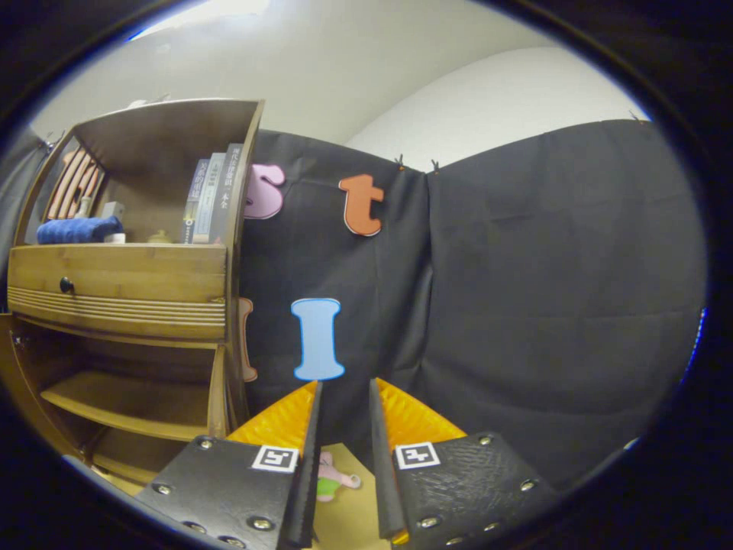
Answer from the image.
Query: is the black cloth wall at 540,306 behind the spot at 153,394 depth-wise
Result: Yes.
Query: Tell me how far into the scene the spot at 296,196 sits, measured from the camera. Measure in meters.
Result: Somewhere near 0.745 meters.
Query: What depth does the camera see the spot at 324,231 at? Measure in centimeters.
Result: Depth: 77.5 centimeters.
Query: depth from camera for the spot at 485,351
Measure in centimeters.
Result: That's 67.0 centimeters.
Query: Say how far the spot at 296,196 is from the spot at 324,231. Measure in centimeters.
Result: I get 16.7 centimeters.
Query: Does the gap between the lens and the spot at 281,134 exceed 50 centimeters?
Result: Yes.
